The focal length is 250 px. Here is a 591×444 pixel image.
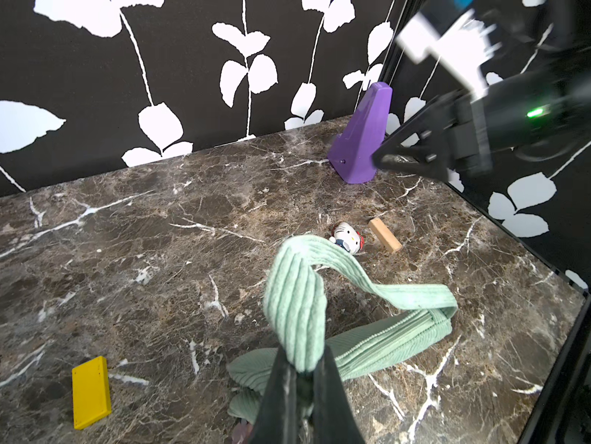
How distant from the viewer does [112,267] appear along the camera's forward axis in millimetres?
390

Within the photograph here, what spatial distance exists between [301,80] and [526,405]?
72.6 centimetres

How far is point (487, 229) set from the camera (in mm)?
572

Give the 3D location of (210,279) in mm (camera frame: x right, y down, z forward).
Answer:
(-134, 84, 402)

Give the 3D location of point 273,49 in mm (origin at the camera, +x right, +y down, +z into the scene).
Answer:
(-46, -353, 536)

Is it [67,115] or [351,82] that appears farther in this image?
[351,82]

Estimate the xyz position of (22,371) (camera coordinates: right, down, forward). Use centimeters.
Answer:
(-31.3, 16.0, 30.4)

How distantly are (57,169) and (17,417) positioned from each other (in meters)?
0.366

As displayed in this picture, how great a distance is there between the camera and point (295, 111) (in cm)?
68.6

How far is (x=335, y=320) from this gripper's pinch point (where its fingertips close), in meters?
0.315

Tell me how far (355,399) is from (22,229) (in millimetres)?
549

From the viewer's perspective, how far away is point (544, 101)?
0.176m

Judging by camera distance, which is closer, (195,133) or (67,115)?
(67,115)

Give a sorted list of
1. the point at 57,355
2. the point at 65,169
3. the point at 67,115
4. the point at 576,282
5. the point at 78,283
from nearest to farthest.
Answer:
the point at 57,355 → the point at 78,283 → the point at 67,115 → the point at 65,169 → the point at 576,282

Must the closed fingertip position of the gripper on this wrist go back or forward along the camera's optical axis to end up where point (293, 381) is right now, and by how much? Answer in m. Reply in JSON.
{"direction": "back", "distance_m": 0.022}

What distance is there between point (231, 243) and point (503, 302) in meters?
0.519

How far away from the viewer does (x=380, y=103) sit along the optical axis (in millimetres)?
487

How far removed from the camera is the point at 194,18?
1.403ft

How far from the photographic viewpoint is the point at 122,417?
292 millimetres

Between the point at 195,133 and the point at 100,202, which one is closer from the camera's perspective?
the point at 100,202

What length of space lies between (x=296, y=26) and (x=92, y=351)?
639mm

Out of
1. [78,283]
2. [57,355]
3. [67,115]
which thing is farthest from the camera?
[67,115]

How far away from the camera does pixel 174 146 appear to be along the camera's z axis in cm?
56.1

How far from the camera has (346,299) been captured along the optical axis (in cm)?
41.4

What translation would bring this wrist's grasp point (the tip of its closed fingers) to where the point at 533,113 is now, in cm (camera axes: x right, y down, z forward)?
(17.9, -12.6, 8.4)

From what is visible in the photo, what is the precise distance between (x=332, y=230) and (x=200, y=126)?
1.198 feet

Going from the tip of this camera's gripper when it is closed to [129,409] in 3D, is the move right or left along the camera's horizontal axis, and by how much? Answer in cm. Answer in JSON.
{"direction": "left", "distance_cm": 19.3}
